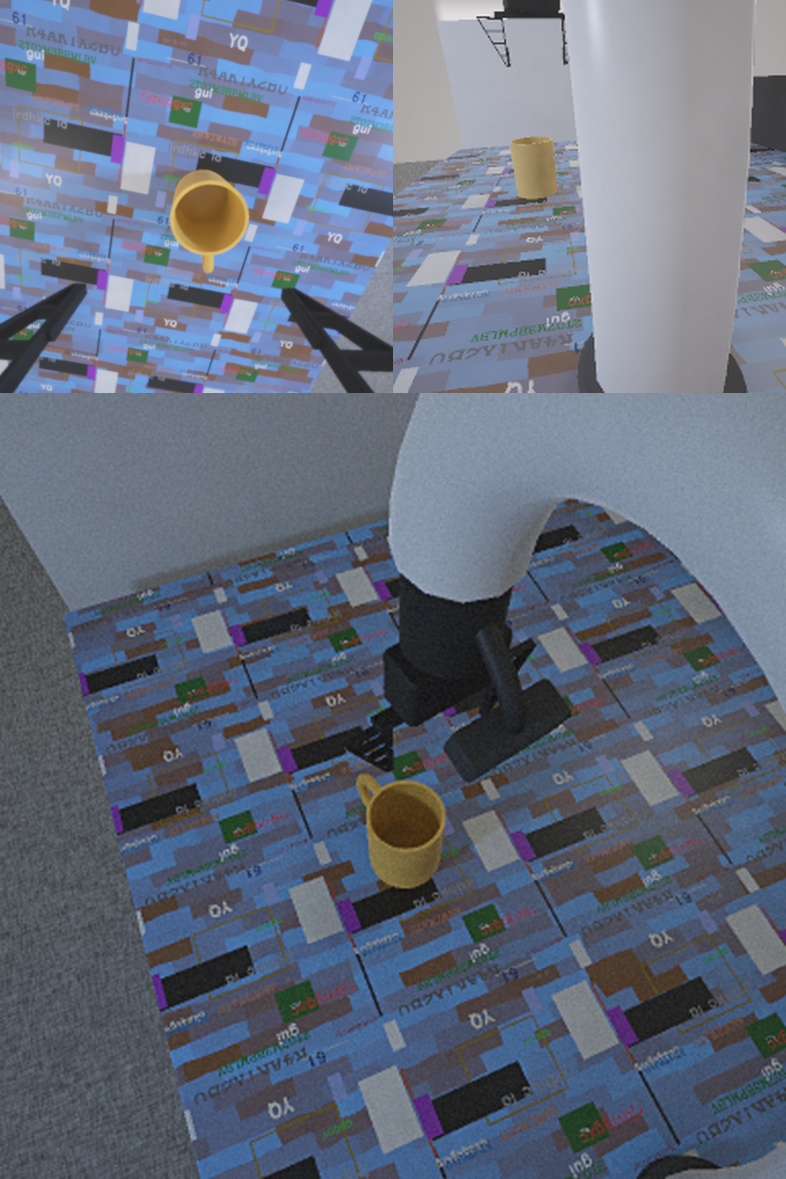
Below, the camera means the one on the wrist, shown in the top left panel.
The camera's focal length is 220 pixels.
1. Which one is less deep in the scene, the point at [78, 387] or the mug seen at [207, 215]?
the mug seen at [207, 215]
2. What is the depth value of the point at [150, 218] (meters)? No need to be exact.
0.28 m
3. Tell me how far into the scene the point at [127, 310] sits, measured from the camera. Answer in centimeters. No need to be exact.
31 cm
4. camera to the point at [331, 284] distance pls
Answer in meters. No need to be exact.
0.31 m
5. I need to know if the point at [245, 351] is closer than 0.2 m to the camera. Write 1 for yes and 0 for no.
0
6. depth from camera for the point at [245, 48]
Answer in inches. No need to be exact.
10 in
